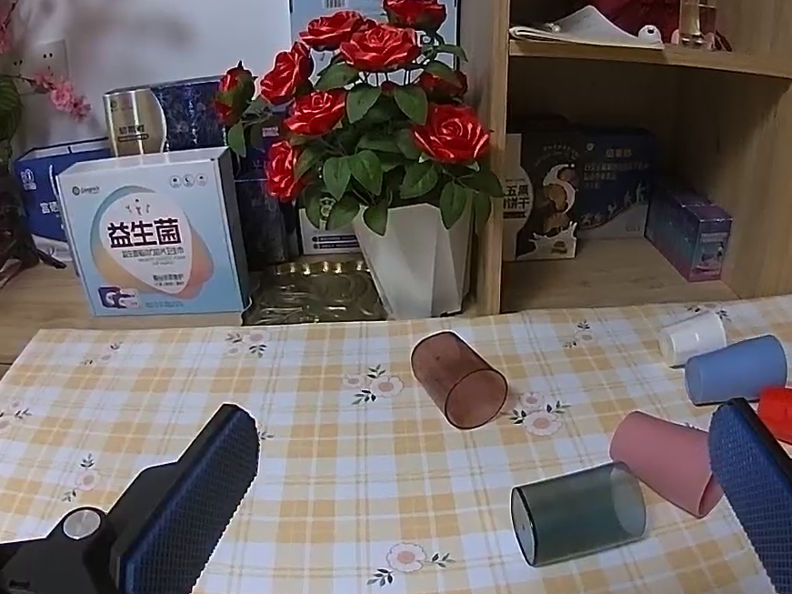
Sliding a ruler held flat across the picture from its top edge downward, which of the grey-blue translucent cup near (x=577, y=516) or the brown translucent cup near (x=459, y=379) does the ruler reach first?
[A] the brown translucent cup [B] the grey-blue translucent cup
A
A robot ignoring depth compares the image sizes of the blue cup near (x=735, y=368) and the grey-blue translucent cup near (x=577, y=516). Would it underestimate or overestimate the true size of the grey-blue translucent cup near (x=577, y=516) relative to the blue cup near (x=735, y=368)?
[A] overestimate [B] underestimate
A
True or false: from the camera, it is false that the grey-blue translucent cup near (x=577, y=516) is right of the red cup near (x=791, y=414)?
[A] false [B] true
B
Which of the blue cup near (x=735, y=368) or the brown translucent cup near (x=459, y=379) could be slid right, as the camera sees it, without getting any closer to the other?
[A] the brown translucent cup [B] the blue cup
B
